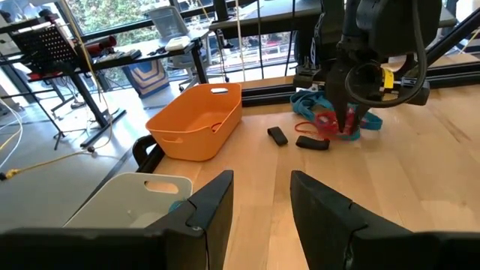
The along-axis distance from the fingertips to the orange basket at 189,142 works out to 31 cm.
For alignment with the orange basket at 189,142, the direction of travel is left.
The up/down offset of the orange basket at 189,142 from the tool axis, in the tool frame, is 10 cm down.
